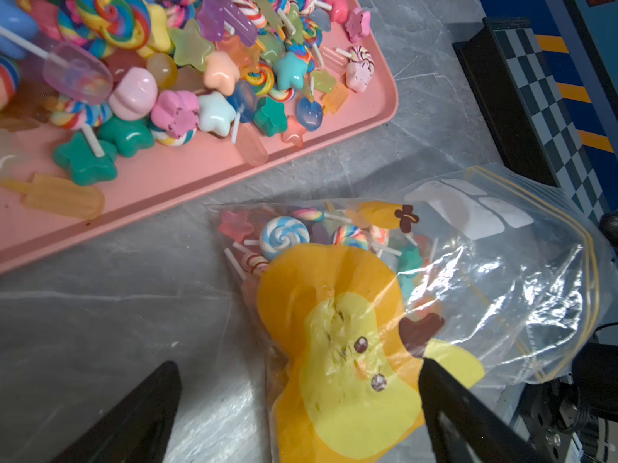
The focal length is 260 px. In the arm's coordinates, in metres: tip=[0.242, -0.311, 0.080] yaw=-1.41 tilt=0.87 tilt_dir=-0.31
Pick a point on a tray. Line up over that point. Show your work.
Tray: at (186, 164)
Spot straight below the gripper: (251, 351)
Gap right in the image ≈ -0.044 m
Gap up in the image ≈ 0.094 m
Image right, in the arm's axes = (cos(yaw), sin(yaw)) = (cos(-1.41), sin(-1.41)) = (0.160, -0.987)
Image up, in the arm's axes = (-sin(yaw), cos(yaw)) = (0.987, 0.160)
Move = gap right * image right + gap up * image up = -0.044 * (0.160, -0.987) + 0.094 * (0.987, 0.160) = (0.086, 0.058) m
Target = tip + move = (0.242, -0.311) + (0.086, 0.058) = (0.328, -0.253) m
Distance to move = sqrt(0.086^2 + 0.058^2) = 0.104 m
Already lined up (within 0.02 m)? 0.104 >= 0.02, so no
